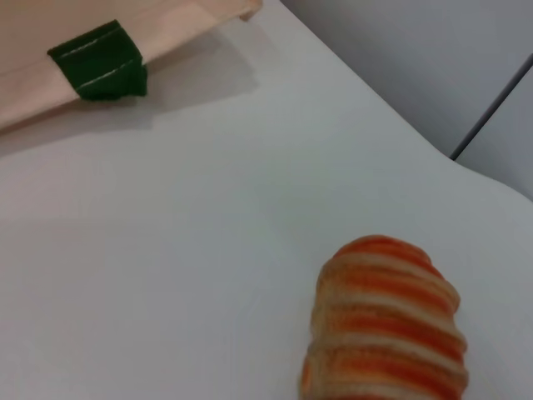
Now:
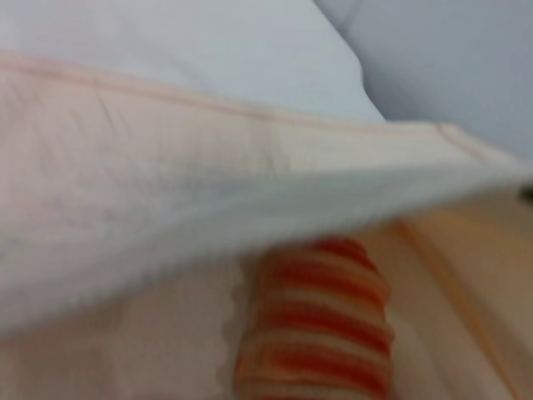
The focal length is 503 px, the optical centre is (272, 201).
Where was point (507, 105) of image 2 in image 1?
out of view
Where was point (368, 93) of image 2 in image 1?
out of view
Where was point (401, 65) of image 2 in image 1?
out of view
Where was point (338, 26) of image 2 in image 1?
out of view
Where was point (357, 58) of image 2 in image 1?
out of view
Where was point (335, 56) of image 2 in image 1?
out of view
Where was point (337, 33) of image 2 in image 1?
out of view
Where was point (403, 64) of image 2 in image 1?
out of view
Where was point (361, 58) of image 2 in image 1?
out of view
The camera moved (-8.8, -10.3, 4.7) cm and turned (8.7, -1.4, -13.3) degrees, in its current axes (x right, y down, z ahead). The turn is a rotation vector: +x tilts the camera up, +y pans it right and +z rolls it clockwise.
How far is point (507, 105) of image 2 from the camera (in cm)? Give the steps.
Match in image 1: out of view, so can't triangulate
Estimated depth: about 36.8 cm
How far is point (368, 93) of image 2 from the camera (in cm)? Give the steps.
Match in image 1: out of view, so can't triangulate
Estimated depth: about 47.5 cm
